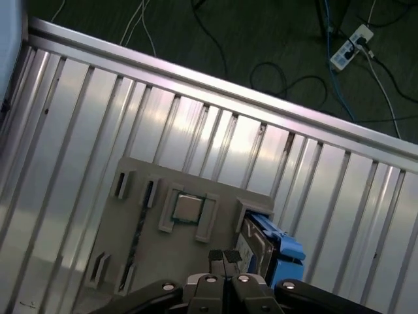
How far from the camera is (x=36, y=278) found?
0.33 m

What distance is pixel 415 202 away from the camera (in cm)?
34.7

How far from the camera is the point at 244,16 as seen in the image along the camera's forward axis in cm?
119.1

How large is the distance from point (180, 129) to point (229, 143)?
6.7 cm

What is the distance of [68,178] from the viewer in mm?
337

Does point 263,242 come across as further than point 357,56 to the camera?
No

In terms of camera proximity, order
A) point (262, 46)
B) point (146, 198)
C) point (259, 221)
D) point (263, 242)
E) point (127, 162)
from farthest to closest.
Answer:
point (262, 46) > point (127, 162) > point (146, 198) > point (259, 221) > point (263, 242)

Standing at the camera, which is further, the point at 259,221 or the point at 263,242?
the point at 259,221

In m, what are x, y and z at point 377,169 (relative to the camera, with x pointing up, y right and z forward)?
(-0.013, 0.230, 0.347)

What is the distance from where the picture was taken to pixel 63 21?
119.4 cm

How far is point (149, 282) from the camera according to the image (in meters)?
0.33

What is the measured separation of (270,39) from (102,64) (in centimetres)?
104.7

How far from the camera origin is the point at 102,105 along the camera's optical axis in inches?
13.39

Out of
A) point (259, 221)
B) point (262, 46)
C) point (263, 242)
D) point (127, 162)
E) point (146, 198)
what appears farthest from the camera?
point (262, 46)

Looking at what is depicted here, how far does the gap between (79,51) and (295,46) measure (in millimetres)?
1099

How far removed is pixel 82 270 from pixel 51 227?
6.9 cm

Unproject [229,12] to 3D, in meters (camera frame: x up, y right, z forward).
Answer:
(0.680, 0.102, 1.191)

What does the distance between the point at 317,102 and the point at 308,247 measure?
3.308ft

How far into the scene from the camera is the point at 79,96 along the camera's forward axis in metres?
0.34

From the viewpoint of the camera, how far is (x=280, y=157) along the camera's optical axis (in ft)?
1.14

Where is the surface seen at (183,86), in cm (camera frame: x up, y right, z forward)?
(9.7, -3.2, 34.3)

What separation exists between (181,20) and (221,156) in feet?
3.51
